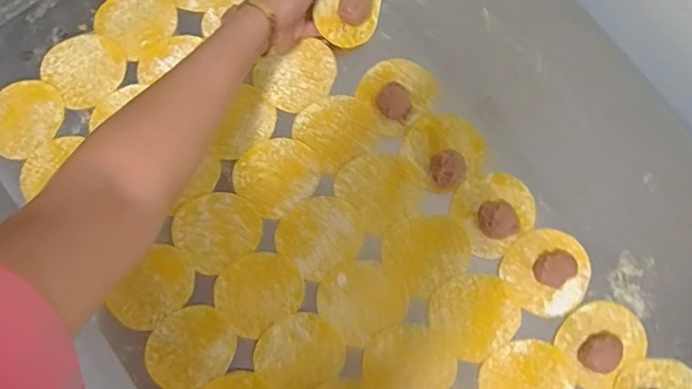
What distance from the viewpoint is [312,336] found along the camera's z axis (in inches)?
20.38

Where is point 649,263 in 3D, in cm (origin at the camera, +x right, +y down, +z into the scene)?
(29.7, 6.9, 56.1)

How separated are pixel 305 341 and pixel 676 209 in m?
0.386

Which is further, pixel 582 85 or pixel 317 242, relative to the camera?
pixel 582 85

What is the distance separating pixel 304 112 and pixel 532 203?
0.250 m

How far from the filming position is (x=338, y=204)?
54.7 centimetres

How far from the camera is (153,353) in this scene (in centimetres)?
49.8

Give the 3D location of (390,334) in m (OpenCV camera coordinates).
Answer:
(0.042, 0.135, 0.523)

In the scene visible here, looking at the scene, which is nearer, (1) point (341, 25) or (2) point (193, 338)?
(2) point (193, 338)

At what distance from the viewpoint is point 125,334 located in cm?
50.0

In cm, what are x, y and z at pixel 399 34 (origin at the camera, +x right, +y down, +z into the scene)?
(5.6, -17.2, 59.6)

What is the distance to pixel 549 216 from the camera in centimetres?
57.2

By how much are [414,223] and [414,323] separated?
9.8cm

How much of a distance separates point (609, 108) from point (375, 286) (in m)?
0.314

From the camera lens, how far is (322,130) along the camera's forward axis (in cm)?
56.5

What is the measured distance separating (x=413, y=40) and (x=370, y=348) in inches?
12.91

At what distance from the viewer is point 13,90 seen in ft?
1.775

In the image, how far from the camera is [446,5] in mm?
610

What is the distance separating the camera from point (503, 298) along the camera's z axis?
0.540m

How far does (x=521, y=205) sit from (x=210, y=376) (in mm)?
351

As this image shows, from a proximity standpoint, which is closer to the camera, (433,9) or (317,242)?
(317,242)
